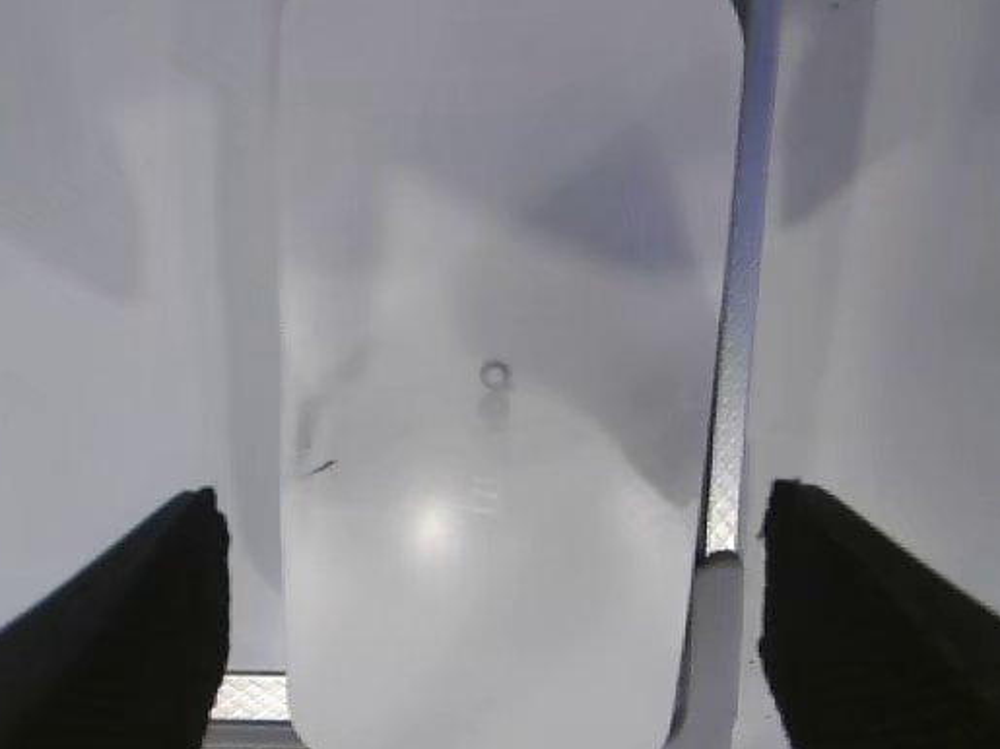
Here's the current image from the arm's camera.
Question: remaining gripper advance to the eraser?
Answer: 1.8 cm

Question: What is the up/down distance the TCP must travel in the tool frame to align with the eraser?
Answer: 2.0 cm up

